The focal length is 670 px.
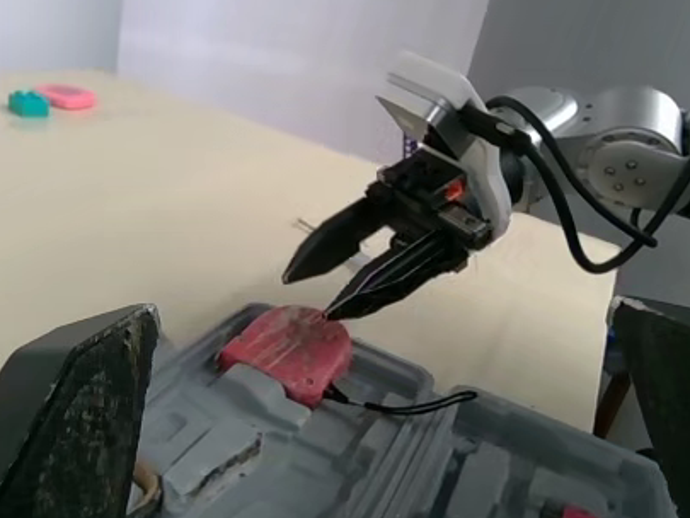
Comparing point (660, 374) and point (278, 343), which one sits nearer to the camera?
point (660, 374)

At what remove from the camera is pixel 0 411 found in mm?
65

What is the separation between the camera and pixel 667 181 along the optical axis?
0.363 metres

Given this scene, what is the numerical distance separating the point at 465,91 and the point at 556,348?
0.697 ft

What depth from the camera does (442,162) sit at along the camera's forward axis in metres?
0.343

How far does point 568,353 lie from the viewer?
0.452m

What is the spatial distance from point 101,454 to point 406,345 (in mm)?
346

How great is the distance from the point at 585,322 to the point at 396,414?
0.819ft

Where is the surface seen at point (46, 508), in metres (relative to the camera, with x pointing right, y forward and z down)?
(-0.029, 0.063, 0.024)

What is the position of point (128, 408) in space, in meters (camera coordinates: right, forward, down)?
(-0.029, 0.089, 0.020)

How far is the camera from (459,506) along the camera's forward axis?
0.282 meters

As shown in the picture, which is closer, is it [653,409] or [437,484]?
[653,409]

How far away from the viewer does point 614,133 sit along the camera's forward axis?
363 mm

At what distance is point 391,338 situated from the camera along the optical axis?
418mm

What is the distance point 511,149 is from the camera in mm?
329

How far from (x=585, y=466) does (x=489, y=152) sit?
0.524ft

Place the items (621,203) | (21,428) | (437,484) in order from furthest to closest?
(621,203)
(437,484)
(21,428)

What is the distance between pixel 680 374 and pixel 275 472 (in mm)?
223

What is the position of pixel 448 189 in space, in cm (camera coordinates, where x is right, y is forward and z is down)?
(5.4, 35.3, -3.6)

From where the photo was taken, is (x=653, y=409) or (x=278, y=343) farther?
(x=278, y=343)

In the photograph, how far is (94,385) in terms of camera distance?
0.250 ft

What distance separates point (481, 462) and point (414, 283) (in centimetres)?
10.6

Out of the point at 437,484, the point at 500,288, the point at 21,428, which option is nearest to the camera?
the point at 21,428
